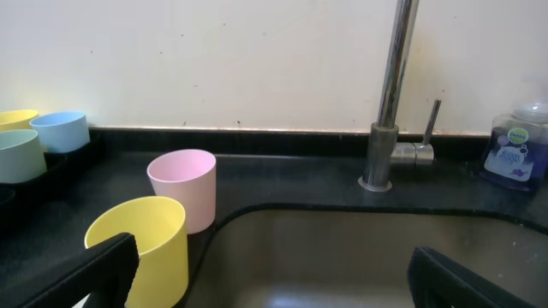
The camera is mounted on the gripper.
Prompt: Where would you grab the faucet, its right or left side, to pull it out toward the nearest side edge of the image?
Response: Right.

Prompt: Cropping slivers off the image's lower edge, which object is lost sooner, the yellow cup at pixel (149, 216) or the faucet?
Response: The yellow cup.

Prompt: Turning the image 90 degrees counterclockwise, in which half would the faucet land, top or bottom?
Response: Top.

Prompt: Does the faucet fail to be farther from the camera than the yellow cup at pixel (149, 216)?
Response: No.

Prompt: From the camera's view, is it false that the yellow cup at pixel (149, 216) is to the right of the gripper?
Response: Yes.

Prompt: For a loop over y counting up from 0 in top-left-origin pixel coordinates, which is reached first, the faucet or the yellow cup at pixel (149, 216)?
Response: The faucet.

